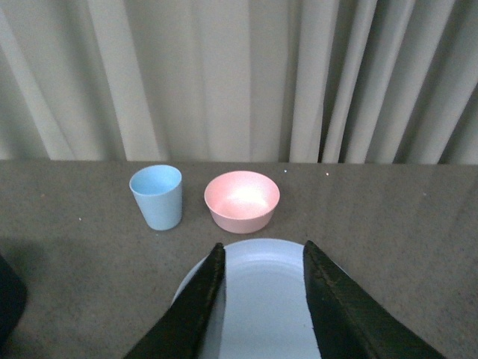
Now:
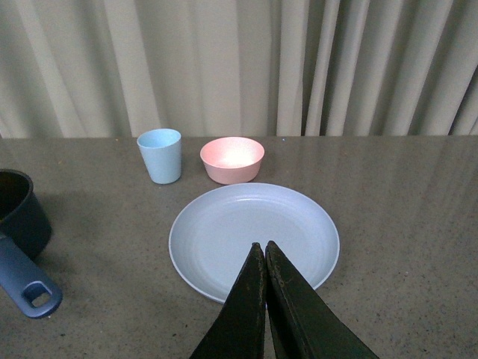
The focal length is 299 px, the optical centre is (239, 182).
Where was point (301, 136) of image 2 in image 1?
[318, 163]
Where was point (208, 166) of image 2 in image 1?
[214, 213]
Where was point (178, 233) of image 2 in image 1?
hidden
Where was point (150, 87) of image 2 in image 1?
[147, 108]
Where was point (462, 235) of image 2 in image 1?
out of view
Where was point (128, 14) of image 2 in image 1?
[119, 26]
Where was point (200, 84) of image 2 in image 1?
[204, 105]
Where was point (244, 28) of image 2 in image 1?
[258, 44]
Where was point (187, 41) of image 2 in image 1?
[190, 57]
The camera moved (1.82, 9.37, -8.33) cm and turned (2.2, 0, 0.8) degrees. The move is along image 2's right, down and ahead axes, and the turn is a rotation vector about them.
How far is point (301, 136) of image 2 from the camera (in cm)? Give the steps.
In image 1: (318, 163)
Lens distortion: small
Corrected for the turn = (318, 163) rotated by (-2.2, 0, -0.8) degrees = (318, 173)
Parallax in y = 173 − 136 = 37 px
Pixels from centre = 173 − 182 = -9 px
Depth = (focal length × move down − pixels from centre × move ahead) ÷ parallax = (299 × 9.37 − (-9) × (-8.33)) ÷ 37 = (2801.63 − 74.97) ÷ 37 = 2726.66 ÷ 37 = 73.7 cm
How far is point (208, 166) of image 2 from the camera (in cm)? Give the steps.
In image 1: (214, 213)
Lens distortion: small
Corrected for the turn = (214, 213) rotated by (-2.2, 0, -0.8) degrees = (214, 225)
Parallax in y = 225 − 166 = 59 px
Pixels from centre = 225 − 182 = 43 px
Depth = (focal length × move down − pixels from centre × move ahead) ÷ parallax = (299 × 9.37 − 43 × (-8.33)) ÷ 59 = (2801.63 − (-358.19)) ÷ 59 = 3159.82 ÷ 59 = 53.6 cm
